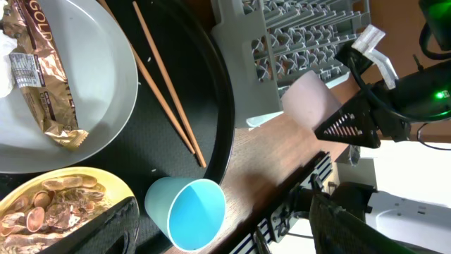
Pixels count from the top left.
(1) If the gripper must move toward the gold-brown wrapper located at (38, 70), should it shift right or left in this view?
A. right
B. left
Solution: B
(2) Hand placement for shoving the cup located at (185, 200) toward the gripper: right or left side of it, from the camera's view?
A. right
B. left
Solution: B
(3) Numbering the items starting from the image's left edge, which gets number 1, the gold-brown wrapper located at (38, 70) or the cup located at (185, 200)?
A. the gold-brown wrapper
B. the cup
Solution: A
